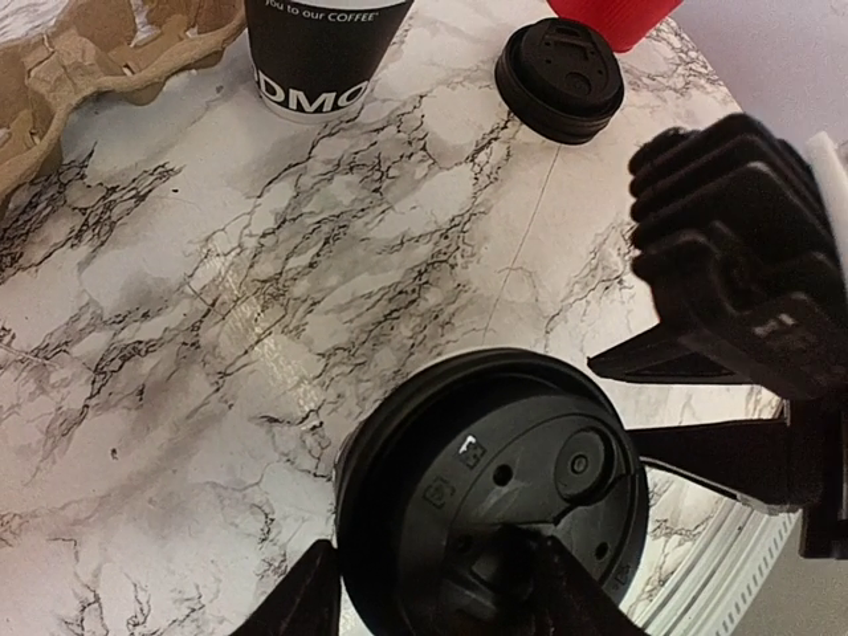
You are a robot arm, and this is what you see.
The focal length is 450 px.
Q: Should the photographer's focus distance for the round black lid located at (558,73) be set farther or nearer compared with that for the brown cardboard carrier?
A: farther
Q: Pulled directly away from the camera, would the round black lid lead the way ahead of the brown cardboard carrier?
A: yes
Q: From the camera's view, if the gripper moved a little rightward, would the space between it and the brown cardboard carrier get larger or smaller?
A: larger
Q: If a vertical line swept across the image from right to left, which would it hit last: the brown cardboard carrier or the red cup?
A: the brown cardboard carrier
Q: Seen from the wrist camera, should the robot steer its gripper left or right to retreat from the red cup?
A: left
